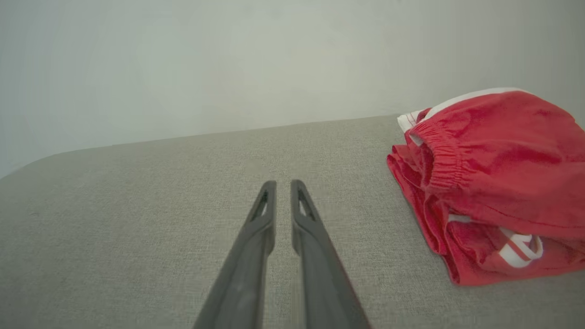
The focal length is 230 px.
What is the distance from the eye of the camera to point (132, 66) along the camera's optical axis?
1.932 ft

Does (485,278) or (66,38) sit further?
(66,38)

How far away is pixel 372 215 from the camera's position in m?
0.22

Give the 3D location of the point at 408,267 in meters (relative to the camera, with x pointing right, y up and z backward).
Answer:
(0.092, -0.082, -0.175)

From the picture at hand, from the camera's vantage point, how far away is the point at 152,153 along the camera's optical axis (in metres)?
0.41

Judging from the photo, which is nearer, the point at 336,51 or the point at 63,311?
the point at 63,311

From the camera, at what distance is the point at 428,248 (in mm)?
186

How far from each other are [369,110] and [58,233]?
65.2cm

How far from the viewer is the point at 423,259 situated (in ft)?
0.58

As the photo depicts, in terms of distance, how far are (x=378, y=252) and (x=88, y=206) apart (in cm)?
35.7

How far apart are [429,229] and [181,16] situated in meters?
0.64

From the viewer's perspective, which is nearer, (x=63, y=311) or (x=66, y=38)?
(x=63, y=311)

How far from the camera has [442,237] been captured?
0.594ft

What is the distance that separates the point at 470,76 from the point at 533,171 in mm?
543

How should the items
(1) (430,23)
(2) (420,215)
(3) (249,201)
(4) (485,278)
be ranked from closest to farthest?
(4) (485,278) < (2) (420,215) < (3) (249,201) < (1) (430,23)

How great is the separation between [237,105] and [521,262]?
2.026ft

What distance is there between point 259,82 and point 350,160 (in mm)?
394

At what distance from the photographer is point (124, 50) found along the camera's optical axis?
57.1 cm

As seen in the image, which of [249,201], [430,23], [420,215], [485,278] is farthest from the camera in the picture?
[430,23]

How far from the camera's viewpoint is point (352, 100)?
615 mm

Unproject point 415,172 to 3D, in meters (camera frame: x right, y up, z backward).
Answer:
(0.132, -0.009, -0.244)

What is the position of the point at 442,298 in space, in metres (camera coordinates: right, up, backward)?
(0.107, -0.096, -0.154)

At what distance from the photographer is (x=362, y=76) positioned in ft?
1.92
